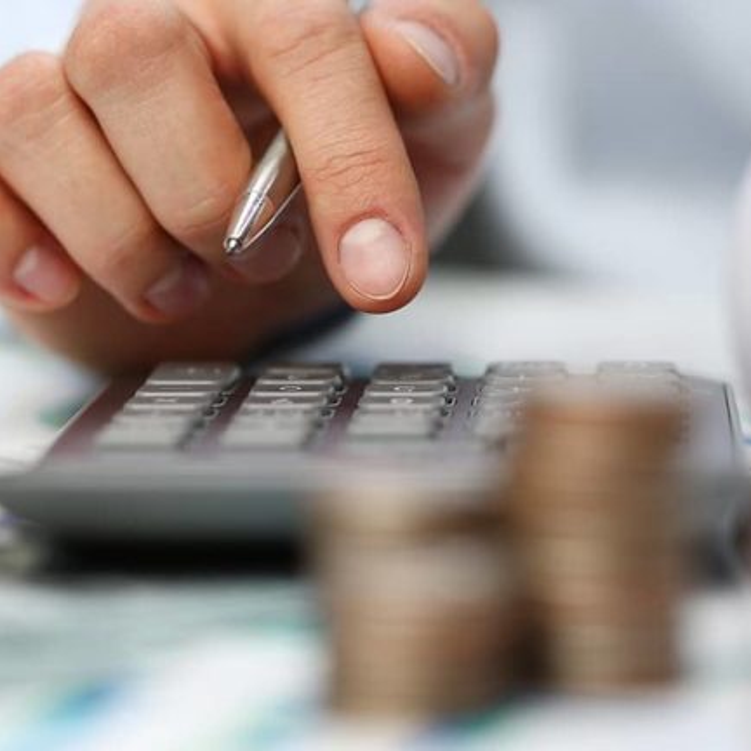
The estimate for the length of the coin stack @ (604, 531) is 3.8 cm.
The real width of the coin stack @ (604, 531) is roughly 2.0 cm.
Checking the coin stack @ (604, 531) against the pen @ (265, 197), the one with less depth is the coin stack.
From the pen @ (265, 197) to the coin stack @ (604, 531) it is 16.5 cm.
